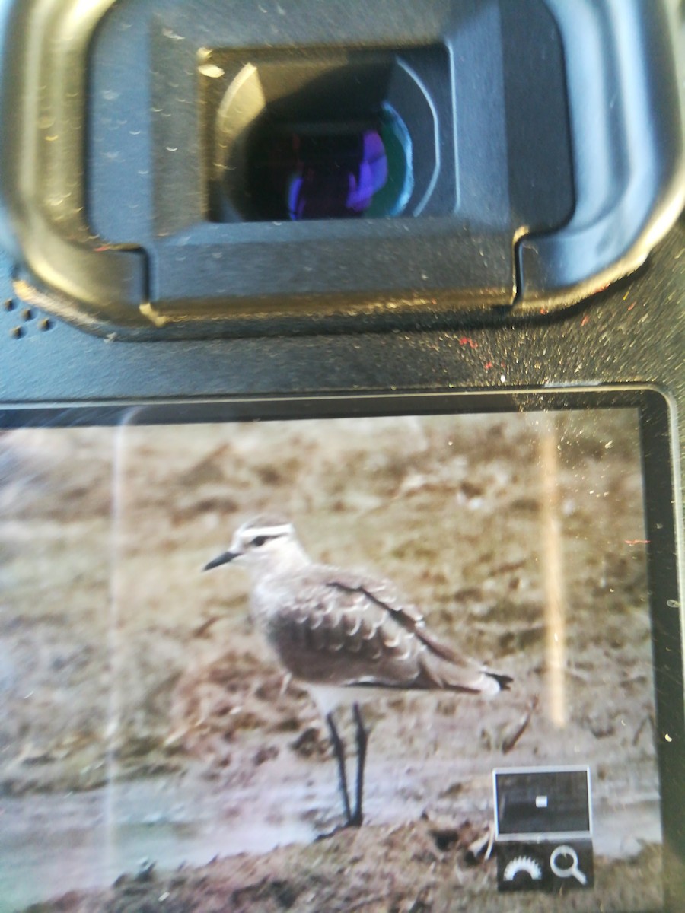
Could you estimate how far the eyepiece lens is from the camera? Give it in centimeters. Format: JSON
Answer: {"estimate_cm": 10.9}
